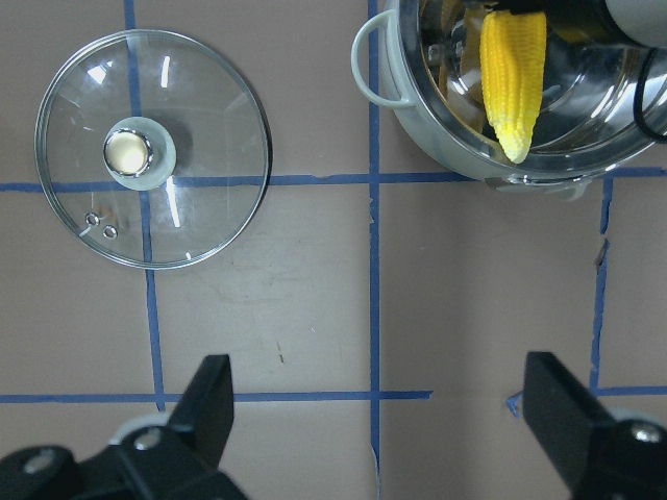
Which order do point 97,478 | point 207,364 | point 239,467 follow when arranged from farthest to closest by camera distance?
point 239,467 > point 207,364 > point 97,478

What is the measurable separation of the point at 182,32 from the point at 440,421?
1.613 ft

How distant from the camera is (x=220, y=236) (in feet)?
1.689

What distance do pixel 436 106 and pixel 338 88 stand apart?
0.161 meters

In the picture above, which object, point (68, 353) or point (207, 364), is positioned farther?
point (68, 353)

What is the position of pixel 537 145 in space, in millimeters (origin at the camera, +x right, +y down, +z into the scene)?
(179, -95, 447)

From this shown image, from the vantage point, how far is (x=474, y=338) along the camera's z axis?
20.83 inches

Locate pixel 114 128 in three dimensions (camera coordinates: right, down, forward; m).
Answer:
(-0.211, -0.111, 0.450)

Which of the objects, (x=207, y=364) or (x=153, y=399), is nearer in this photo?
(x=207, y=364)

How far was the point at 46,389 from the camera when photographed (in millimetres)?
544

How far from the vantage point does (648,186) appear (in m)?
0.501

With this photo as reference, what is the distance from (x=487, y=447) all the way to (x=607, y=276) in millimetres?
230

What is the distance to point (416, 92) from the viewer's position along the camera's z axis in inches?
14.00

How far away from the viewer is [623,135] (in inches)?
14.57

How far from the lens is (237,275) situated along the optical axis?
521 mm

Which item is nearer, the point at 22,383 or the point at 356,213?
the point at 356,213

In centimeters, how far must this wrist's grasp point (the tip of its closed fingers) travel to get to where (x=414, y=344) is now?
38.4

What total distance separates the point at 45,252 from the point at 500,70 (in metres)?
0.481

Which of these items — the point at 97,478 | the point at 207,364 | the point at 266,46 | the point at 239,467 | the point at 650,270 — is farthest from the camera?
the point at 239,467

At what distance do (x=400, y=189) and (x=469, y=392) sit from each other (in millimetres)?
237

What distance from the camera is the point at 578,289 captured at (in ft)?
1.702

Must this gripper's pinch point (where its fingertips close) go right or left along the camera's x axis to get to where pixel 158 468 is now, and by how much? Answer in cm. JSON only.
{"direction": "left", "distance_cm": 4.5}

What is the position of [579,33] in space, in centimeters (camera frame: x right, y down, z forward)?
(13.4, -12.1, 27.3)

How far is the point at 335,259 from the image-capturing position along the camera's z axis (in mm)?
517

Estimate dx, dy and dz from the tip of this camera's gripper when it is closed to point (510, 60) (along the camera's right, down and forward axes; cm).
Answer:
(10.4, -16.7, 17.5)

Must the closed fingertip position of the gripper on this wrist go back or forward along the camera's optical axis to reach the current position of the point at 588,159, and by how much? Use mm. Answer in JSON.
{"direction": "forward", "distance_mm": 209}
